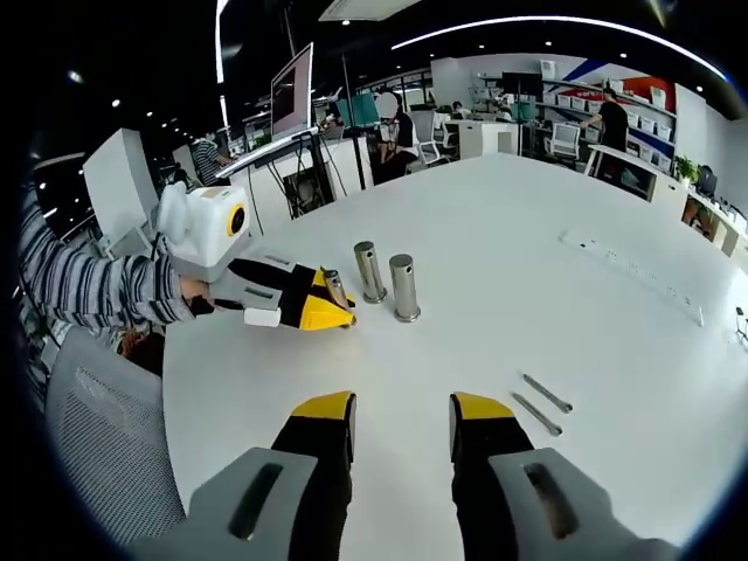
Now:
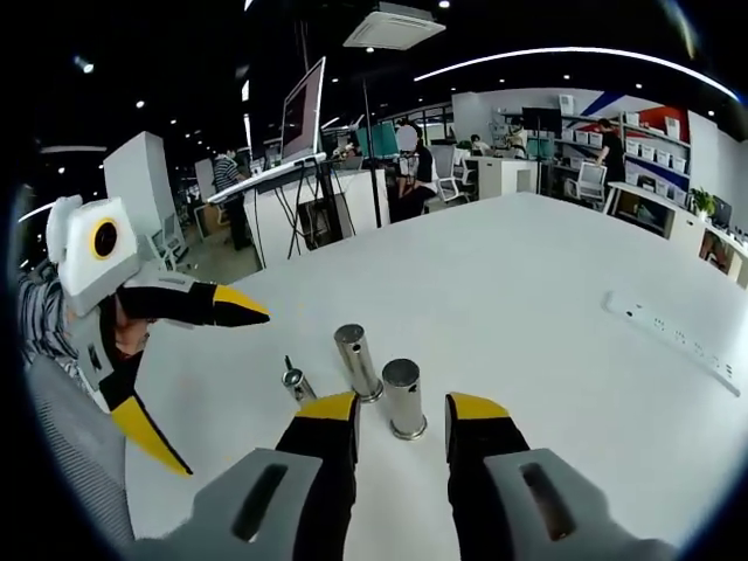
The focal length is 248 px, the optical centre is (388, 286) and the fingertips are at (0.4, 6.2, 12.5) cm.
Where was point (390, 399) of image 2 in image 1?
[394, 291]
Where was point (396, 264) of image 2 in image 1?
[387, 215]
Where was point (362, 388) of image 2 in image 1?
[373, 293]
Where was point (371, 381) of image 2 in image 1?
[378, 288]
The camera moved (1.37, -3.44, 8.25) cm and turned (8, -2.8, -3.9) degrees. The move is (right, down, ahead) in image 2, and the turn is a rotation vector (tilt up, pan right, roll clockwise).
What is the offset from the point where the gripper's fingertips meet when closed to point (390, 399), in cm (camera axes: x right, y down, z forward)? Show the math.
In image 1: (394, 291)
Lens distortion: too large to triangulate
Depth ≈ 12.3 cm
Right of the camera ≈ 0.1 cm
Down from the camera ≈ 6.1 cm
Offset = (right, down, depth) − fingertips = (0.1, 6.1, 12.3) − (0.4, 6.2, 12.5) = (-0.3, -0.1, -0.2) cm
Would closing now pinch that exact spot? yes
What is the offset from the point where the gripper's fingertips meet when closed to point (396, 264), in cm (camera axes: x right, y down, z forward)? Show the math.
In image 1: (387, 215)
Lens distortion: too large to triangulate
Depth ≈ 36.9 cm
Right of the camera = (x − centre x) × depth / focal length = (396 − 388) × 36.9 / 248 = 1.2 cm
Down from the camera = (y − centre y) × depth / focal length = (264 − 286) × 36.9 / 248 = -3.3 cm
Offset = (right, down, depth) − fingertips = (1.2, -3.3, 36.9) − (0.4, 6.2, 12.5) = (0.8, -9.5, 24.4) cm
Would closing now pinch that exact spot? no
